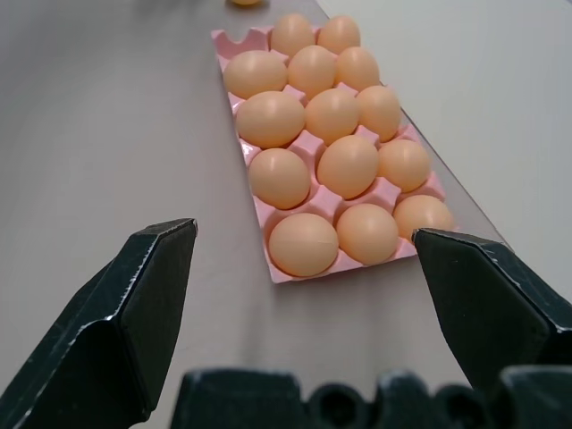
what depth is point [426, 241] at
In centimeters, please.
9.7 centimeters
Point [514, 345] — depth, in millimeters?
64 millimeters
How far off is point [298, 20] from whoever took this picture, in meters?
0.306 meters
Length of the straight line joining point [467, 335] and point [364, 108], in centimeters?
21.5 centimeters
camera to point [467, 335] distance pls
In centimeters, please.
7.7 centimeters
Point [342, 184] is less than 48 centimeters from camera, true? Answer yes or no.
yes
